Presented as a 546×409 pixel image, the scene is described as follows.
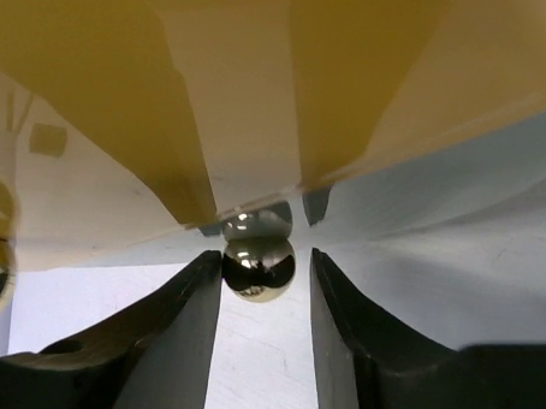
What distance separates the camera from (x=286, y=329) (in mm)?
220

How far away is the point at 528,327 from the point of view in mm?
136

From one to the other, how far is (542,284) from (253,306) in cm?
14.3

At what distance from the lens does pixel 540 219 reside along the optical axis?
0.137m

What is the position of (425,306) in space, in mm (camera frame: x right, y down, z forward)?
(54, 36, 164)

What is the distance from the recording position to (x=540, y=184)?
0.138 meters

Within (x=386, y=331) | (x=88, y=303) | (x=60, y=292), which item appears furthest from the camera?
(x=60, y=292)

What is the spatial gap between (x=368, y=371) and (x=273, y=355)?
0.581 ft

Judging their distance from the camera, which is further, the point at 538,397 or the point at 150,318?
the point at 150,318

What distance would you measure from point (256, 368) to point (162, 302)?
149mm

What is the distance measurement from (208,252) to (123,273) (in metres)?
0.256

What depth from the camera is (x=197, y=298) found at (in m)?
0.107

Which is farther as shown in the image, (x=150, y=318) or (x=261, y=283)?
(x=261, y=283)

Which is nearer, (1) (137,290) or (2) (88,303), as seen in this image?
(1) (137,290)

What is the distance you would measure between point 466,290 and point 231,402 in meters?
0.150

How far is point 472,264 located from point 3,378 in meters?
0.144

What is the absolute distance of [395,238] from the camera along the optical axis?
0.176 metres

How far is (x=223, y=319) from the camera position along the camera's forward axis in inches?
10.32

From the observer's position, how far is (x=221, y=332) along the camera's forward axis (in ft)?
0.859

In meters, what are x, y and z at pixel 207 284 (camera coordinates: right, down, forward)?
(-0.017, 0.020, 0.120)

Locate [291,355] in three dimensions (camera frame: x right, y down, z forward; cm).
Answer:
(0.9, 7.0, 21.6)

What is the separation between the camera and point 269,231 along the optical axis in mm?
136

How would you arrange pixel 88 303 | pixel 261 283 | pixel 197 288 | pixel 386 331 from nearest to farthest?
pixel 386 331, pixel 197 288, pixel 261 283, pixel 88 303
